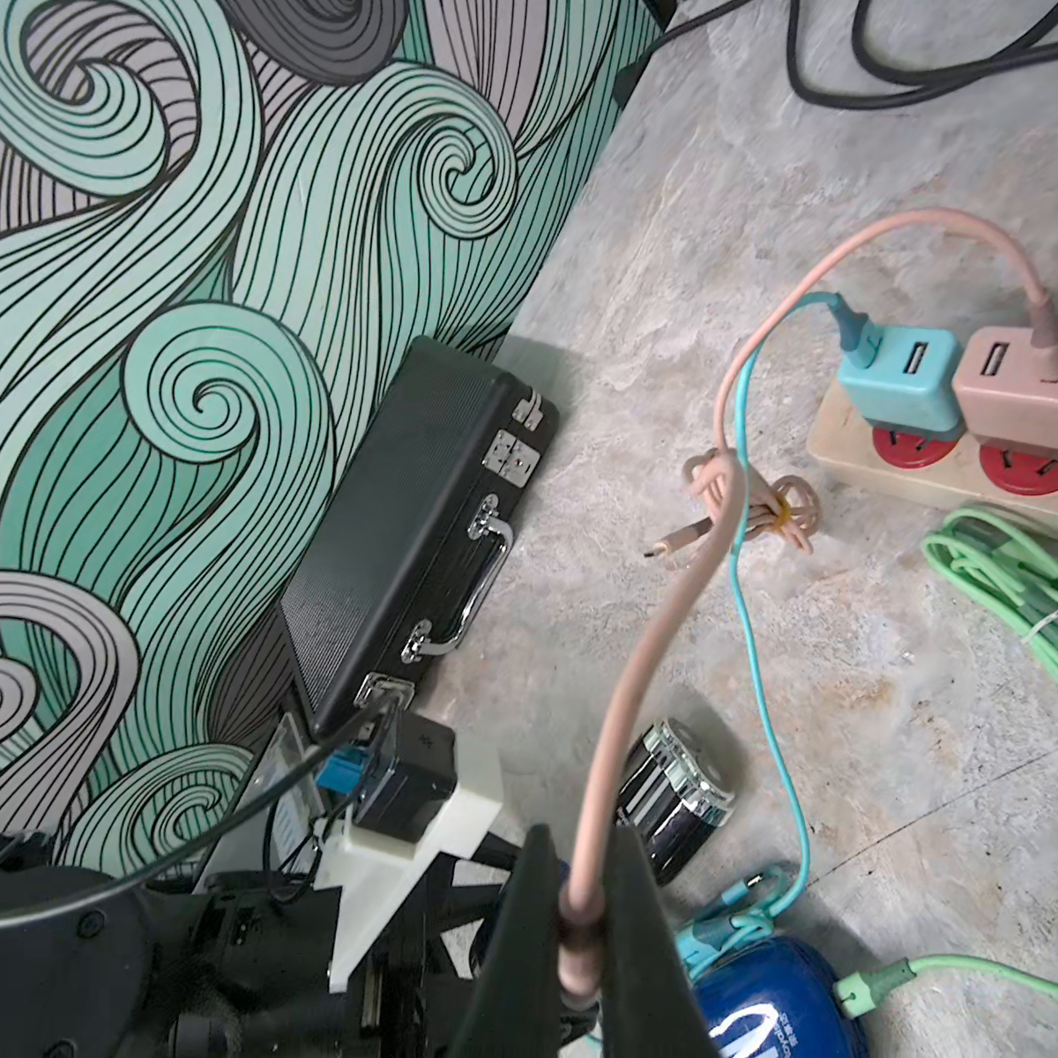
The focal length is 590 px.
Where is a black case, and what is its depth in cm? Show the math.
Position in the image: (410, 545)
Endpoints: (313, 732), (500, 369)
Apparent size = √((500 − 313)² + (732 − 369)²) = 408 px
Physical size ≈ 28.8 cm
Depth = focal length × physical size ÷ apparent size = 590 × 28.8 ÷ 408 = 41.6 cm
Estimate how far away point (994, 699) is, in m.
0.237
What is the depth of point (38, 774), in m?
0.531
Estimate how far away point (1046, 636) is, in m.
0.222
